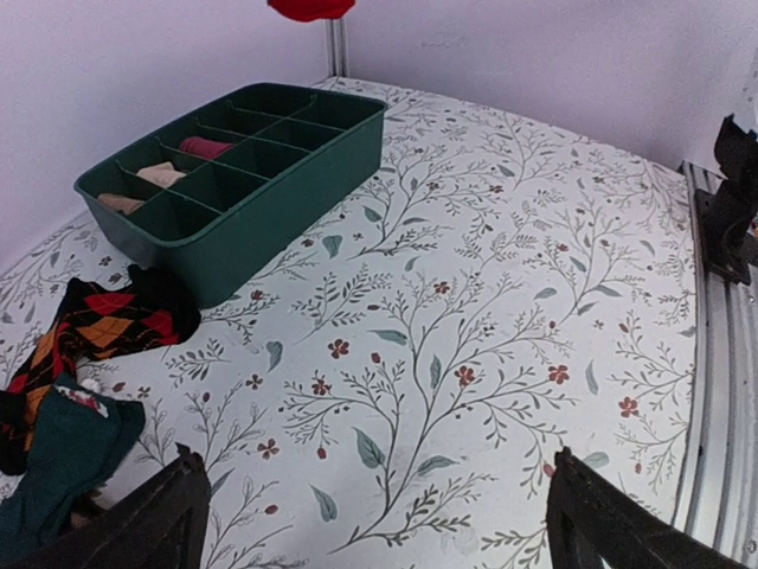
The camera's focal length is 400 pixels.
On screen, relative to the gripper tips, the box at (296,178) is higher.
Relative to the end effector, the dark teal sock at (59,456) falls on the left.
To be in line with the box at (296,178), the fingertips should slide 72 mm left.
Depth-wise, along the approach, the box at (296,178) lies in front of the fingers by 291 mm.
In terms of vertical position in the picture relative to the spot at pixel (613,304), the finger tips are further down.
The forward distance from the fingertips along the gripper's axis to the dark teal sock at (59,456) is 65 mm.
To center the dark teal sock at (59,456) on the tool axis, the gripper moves 218 mm left and 109 mm down.
